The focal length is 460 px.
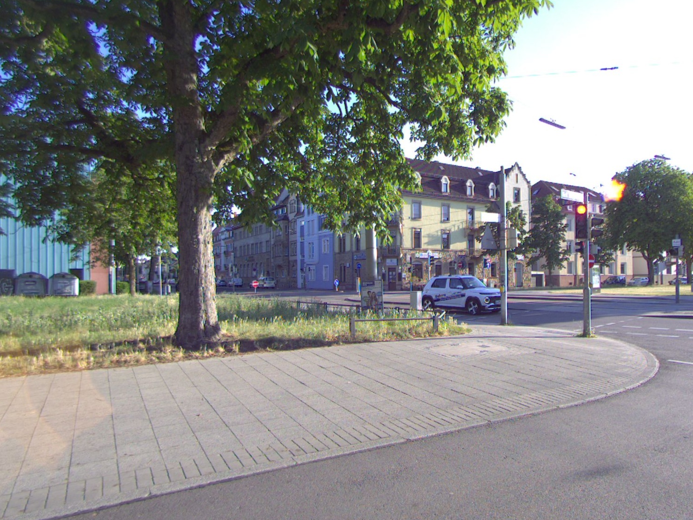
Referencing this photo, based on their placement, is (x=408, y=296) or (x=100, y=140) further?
(x=408, y=296)

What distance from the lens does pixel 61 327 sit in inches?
414

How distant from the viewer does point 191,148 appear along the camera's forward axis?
8.01 m

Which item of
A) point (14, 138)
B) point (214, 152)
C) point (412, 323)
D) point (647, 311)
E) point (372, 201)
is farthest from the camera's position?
point (647, 311)

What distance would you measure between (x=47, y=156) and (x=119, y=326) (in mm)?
4397

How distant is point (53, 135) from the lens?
10.4m

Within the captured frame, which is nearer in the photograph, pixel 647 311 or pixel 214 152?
pixel 214 152

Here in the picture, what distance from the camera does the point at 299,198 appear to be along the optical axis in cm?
1301

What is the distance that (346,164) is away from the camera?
12046mm

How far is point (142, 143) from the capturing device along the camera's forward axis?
8.84 meters

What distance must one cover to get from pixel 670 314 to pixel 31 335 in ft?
57.4

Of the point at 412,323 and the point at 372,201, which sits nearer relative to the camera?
the point at 412,323

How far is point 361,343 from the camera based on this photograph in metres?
8.28

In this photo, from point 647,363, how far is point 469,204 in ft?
184

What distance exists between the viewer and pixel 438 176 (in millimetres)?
58824

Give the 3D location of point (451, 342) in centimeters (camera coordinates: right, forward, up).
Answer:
(198, 843, -148)

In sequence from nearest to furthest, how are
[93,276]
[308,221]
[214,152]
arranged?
1. [214,152]
2. [93,276]
3. [308,221]

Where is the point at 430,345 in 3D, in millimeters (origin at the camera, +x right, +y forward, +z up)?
(1487, 7979, -1461)

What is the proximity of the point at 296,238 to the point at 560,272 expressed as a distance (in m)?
42.8

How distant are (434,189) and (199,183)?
52.7 metres

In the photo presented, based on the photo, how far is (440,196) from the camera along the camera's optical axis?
192ft

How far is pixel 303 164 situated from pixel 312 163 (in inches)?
10.3

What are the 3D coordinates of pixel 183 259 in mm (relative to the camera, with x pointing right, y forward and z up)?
(-2740, 8058, 5)
